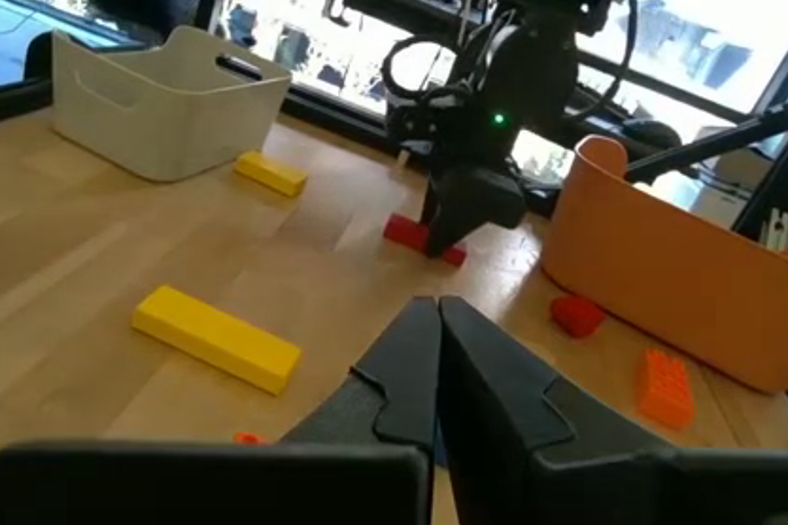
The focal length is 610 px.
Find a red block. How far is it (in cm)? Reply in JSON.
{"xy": [577, 314], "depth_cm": 51.5}
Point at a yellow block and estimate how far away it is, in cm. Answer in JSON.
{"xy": [176, 318], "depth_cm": 34.1}
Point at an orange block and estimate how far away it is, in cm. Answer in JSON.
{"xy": [664, 391], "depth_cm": 44.6}
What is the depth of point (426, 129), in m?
0.50
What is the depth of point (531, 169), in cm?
85.8
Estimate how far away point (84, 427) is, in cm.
27.2
